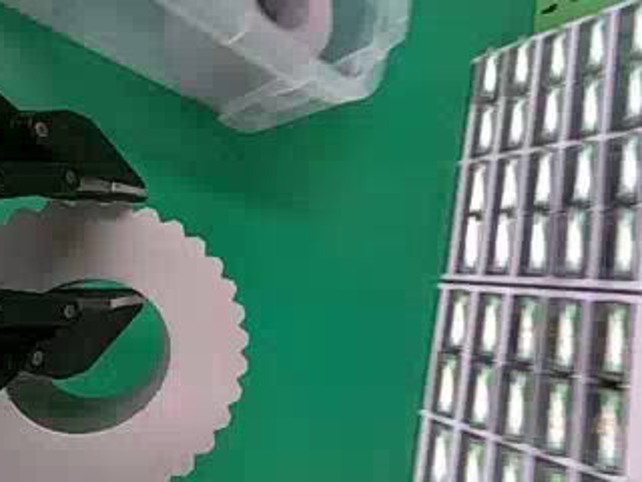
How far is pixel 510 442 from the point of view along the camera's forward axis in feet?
1.48

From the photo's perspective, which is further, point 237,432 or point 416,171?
point 416,171

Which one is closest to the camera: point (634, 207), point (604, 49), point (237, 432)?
point (237, 432)

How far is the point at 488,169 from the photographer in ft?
1.85

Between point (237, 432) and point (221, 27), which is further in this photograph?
point (237, 432)

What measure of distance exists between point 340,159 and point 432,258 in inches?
7.53

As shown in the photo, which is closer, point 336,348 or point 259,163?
point 259,163

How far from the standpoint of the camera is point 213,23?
0.744 feet

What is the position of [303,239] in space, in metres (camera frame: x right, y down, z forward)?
(-0.017, -0.001, 0.429)

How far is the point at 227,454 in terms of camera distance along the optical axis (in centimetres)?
36.9

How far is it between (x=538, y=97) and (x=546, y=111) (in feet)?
0.08

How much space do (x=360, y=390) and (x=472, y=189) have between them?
0.976 feet

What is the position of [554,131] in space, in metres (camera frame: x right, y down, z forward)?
(0.274, -0.128, 0.508)

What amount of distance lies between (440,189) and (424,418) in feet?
0.96

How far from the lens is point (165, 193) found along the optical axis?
343 mm

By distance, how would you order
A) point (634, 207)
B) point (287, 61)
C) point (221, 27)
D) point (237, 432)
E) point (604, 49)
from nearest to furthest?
1. point (221, 27)
2. point (287, 61)
3. point (237, 432)
4. point (634, 207)
5. point (604, 49)

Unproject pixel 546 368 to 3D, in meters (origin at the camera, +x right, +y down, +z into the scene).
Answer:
(0.230, 0.130, 0.439)

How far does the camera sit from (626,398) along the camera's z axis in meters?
0.38

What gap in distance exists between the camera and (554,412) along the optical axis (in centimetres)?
42.4

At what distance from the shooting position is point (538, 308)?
462mm

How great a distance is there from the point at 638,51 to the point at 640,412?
368 mm

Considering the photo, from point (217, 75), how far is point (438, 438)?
1.514ft

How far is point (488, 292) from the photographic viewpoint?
512 mm
